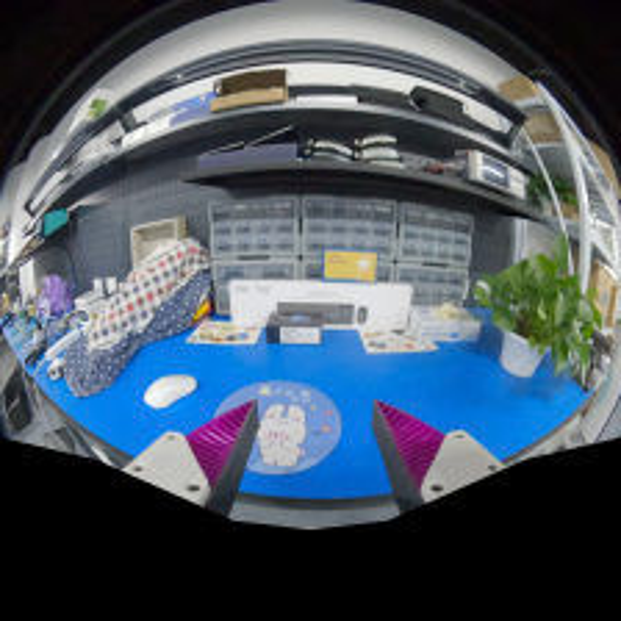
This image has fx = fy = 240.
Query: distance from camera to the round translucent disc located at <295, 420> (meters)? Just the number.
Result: 0.375
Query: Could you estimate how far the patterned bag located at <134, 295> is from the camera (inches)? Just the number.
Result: 21.4
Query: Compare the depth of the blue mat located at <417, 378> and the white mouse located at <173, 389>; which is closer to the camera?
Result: white mouse
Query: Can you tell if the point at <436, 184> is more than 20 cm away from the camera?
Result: yes
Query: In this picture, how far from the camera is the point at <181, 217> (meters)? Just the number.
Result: 0.775
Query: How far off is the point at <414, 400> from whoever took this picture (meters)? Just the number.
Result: 0.415
